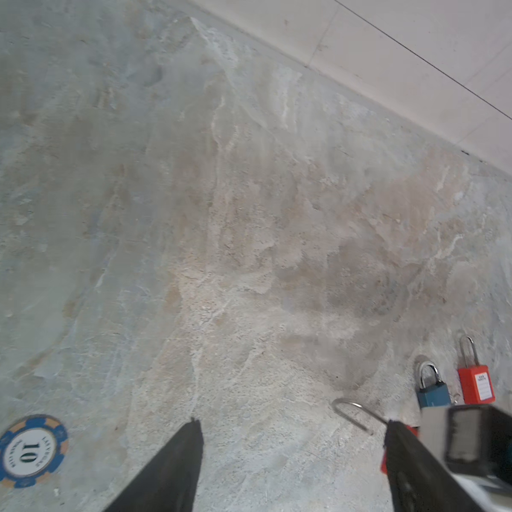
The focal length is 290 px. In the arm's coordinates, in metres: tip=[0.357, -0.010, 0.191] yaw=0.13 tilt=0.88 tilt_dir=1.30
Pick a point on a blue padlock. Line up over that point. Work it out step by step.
Blue padlock: at (434, 395)
Going straight down, the gripper lands at: (197, 399)
Error right in the image ≈ 0.279 m
Error up in the image ≈ -0.005 m
Image right, in the arm's axes = (cos(yaw), sin(yaw)) = (cos(0.13), sin(0.13)) = (0.992, 0.130)
Image up, in the arm's axes = (-sin(yaw), cos(yaw)) = (-0.130, 0.992)
Move = error right × image right + error up × image up = 0.279 × (0.992, 0.130) + (-0.005) × (-0.130, 0.992) = (0.277, 0.031) m
New position = tip + move = (0.357, -0.010) + (0.277, 0.031) = (0.634, 0.021) m
Distance to move = √(0.277² + 0.031²) = 0.279 m
Already lined up (within 0.02 m)? 0.279 ≥ 0.02, so no
